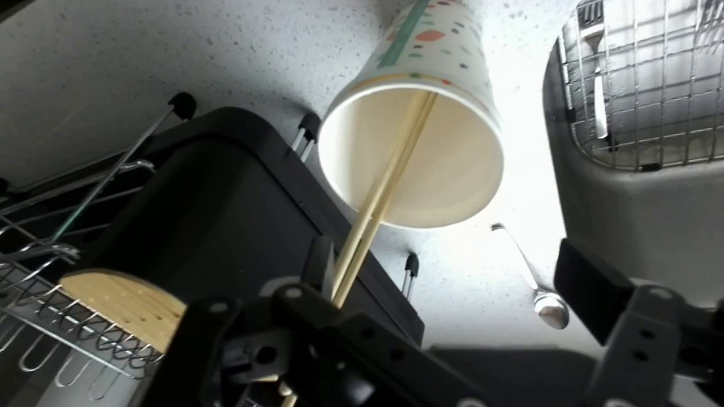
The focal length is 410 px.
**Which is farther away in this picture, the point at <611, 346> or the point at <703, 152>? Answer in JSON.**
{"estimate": "point at <703, 152>"}

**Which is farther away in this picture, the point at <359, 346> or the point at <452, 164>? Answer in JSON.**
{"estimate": "point at <452, 164>"}

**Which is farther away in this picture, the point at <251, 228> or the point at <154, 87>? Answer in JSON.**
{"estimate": "point at <154, 87>"}

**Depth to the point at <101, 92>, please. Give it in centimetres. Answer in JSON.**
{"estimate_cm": 36.3}

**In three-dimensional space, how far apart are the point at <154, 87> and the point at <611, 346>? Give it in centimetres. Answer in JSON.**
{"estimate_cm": 36.7}

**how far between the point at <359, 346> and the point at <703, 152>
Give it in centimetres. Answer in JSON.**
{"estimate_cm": 62.1}

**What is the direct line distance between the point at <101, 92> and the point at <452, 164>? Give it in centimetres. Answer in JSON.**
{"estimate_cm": 32.2}

